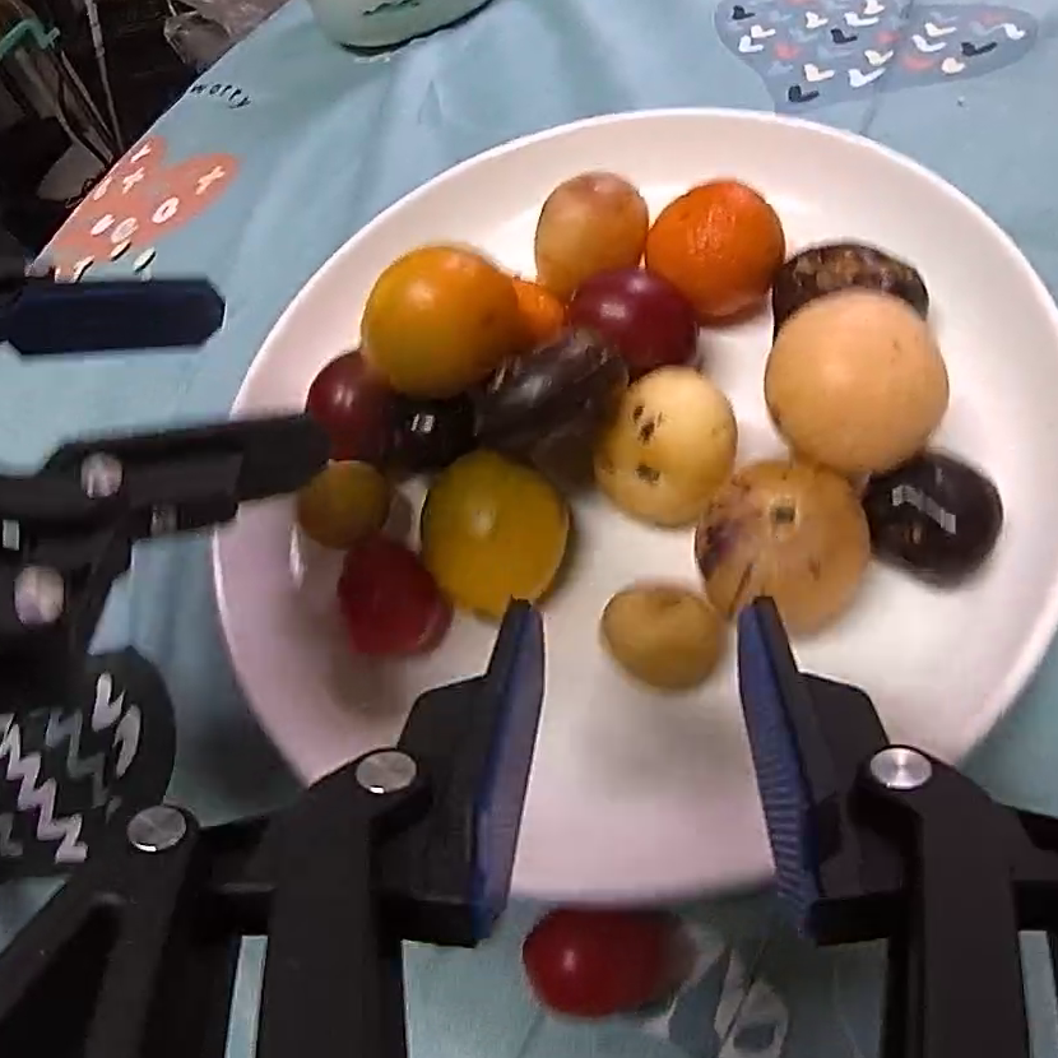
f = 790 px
1. If this photo were rotated a quarter turn clockwise, would the small brown fruit at (344, 501) end up above or below the small tan fruit at (663, 639)?
above
2. Sweeping your eyes across from the right edge, would the small brown fruit at (344, 501) be seen before or after the midpoint?
after
3. Cutting a taut straight cable from the camera to each object, which object, the small brown fruit at (344, 501) or the red fruit at (593, 964), gets the shorter cable?
the red fruit
